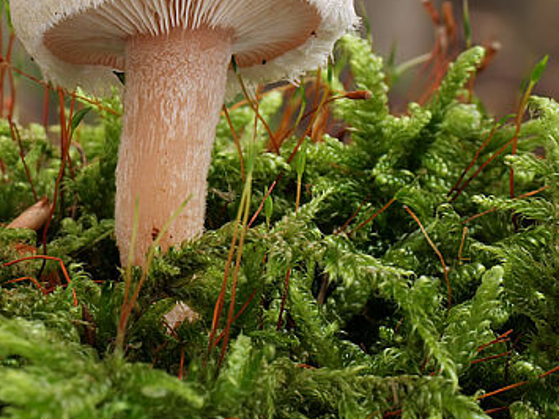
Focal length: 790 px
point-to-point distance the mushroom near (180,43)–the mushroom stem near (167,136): 1.2 cm
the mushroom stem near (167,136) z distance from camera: 10.3 cm
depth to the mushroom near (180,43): 10.2 cm
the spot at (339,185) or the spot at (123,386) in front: The spot at (123,386)
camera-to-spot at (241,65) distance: 12.3 cm
